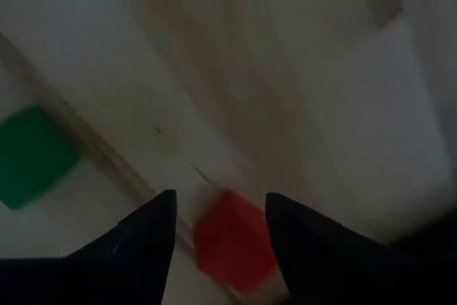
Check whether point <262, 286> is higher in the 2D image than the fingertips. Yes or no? No.
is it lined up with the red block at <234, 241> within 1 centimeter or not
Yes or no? No.
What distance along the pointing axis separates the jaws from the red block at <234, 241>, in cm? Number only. 0.7
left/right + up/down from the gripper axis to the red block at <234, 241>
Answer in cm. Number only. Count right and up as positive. (+0.6, -2.5)
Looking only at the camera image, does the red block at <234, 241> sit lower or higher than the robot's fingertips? Lower.
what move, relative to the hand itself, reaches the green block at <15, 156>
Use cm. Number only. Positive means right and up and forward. (-8.2, +1.7, +0.4)
